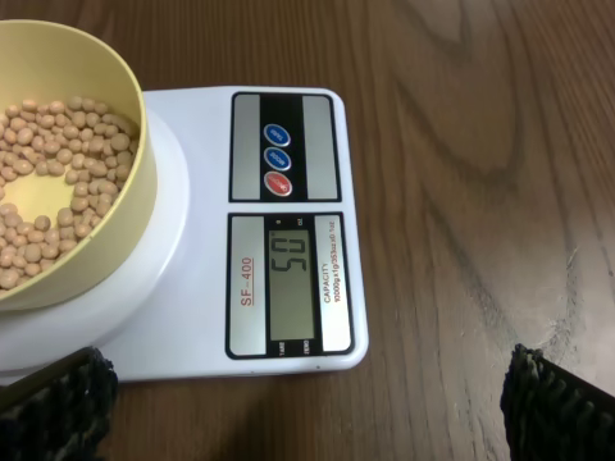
Quick one: depth of the spot at pixel (282, 204)? I need it in inches. -> 8.1 in
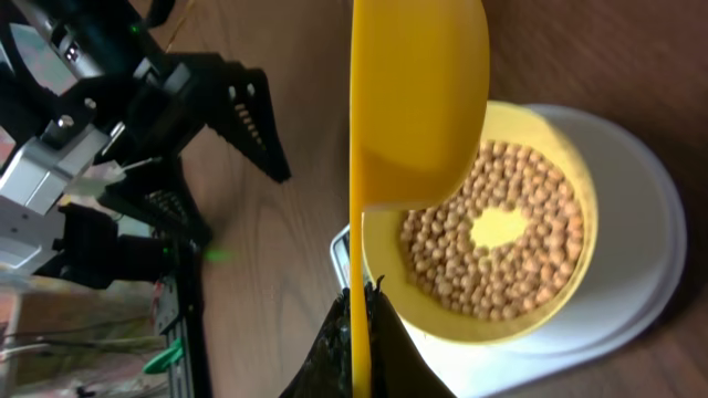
Quick one: depth of the spot at pixel (191, 206)? I need it in inches. -> 11.4 in
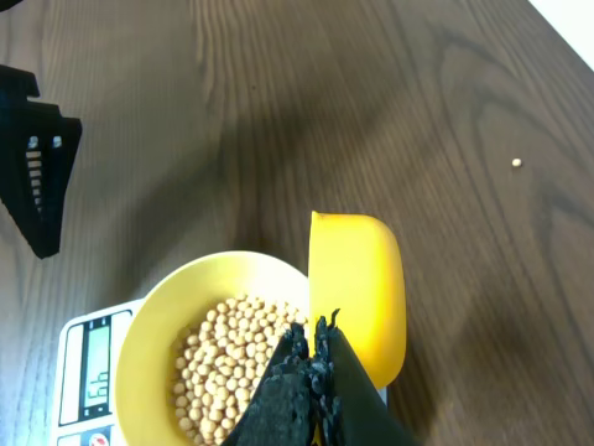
Quick one: depth of the spot at pixel (379, 81)? I need it in inches. -> 15.3 in
